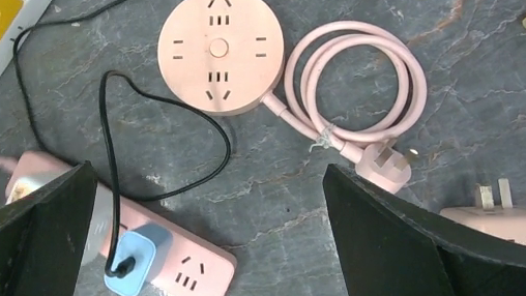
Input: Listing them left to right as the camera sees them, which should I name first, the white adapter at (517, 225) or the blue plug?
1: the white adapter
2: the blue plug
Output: 2
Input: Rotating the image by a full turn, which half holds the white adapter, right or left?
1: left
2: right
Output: 2
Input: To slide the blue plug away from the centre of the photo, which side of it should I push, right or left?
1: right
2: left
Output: 1
